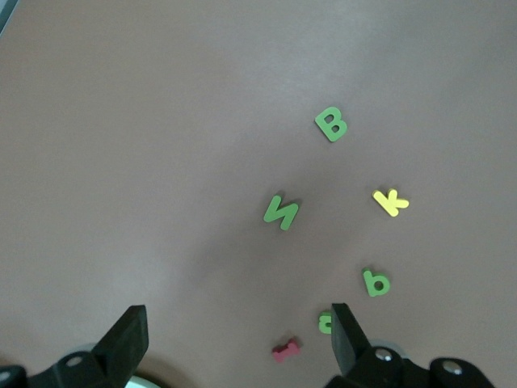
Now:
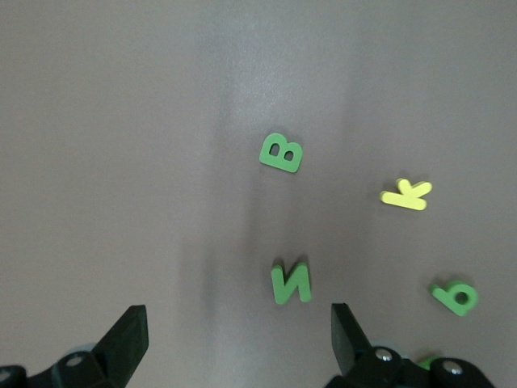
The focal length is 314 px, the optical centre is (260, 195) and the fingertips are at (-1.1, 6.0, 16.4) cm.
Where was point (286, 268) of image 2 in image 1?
[284, 201]
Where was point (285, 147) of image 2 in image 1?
[336, 121]
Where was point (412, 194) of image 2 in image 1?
[393, 203]
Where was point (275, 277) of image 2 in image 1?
[274, 202]
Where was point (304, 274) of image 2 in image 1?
[293, 211]
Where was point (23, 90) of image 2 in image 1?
out of view
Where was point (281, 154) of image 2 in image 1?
[331, 125]
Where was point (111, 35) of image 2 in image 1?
out of view
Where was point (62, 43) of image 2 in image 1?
out of view
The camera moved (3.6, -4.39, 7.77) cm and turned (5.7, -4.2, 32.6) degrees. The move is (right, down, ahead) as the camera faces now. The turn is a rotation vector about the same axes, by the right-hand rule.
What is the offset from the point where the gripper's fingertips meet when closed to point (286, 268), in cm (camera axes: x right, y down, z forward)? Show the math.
Same point in image 1: (284, 201)
Lens distortion: small
Without the rotation = (284, 201) rotated by (-5.7, 4.2, -32.6) degrees = (314, 210)
Shift in y = 210 - 268 = -58 px
Pixels from centre = 210 - 195 = 15 px
Depth = (focal length · move down - pixels from centre · move ahead) / shift = (314 · (-4.39) - 15 · 7.77) / (-58) = (-1378.46 - 116.55) / (-58) = -1495.01 / (-58) = 25.8 cm
Right of the camera = (x - centre x) · depth / focal length = (286 - 260) · 25.8 / 314 = 2.1 cm
Down from the camera = (y - centre y) · depth / focal length = (268 - 195) · 25.8 / 314 = 6.0 cm
From the fingertips = (right, down, depth) - fingertips = (2.1, 6.0, 25.8) - (-1.1, 6.0, 16.4) = (3.2, 0.0, 9.4) cm
Would closing now pinch that exact spot? no
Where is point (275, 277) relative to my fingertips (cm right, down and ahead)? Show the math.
Same point in image 1: (274, 202)
Lens distortion: small
Without the rotation = (274, 202) rotated by (-5.7, 4.2, -32.6) degrees = (306, 217)
Shift in y = 217 - 277 = -60 px
Pixels from centre = 217 - 195 = 22 px
Depth = (focal length · move down - pixels from centre · move ahead) / shift = (314 · (-4.39) - 22 · 7.77) / (-60) = (-1378.46 - 170.94) / (-60) = -1549.4 / (-60) = 25.8 cm
Right of the camera = (x - centre x) · depth / focal length = (275 - 260) · 25.8 / 314 = 1.2 cm
Down from the camera = (y - centre y) · depth / focal length = (277 - 195) · 25.8 / 314 = 6.7 cm
From the fingertips = (right, down, depth) - fingertips = (1.2, 6.7, 25.8) - (-1.1, 6.0, 16.4) = (2.3, 0.7, 9.4) cm
Would closing now pinch that exact spot? no
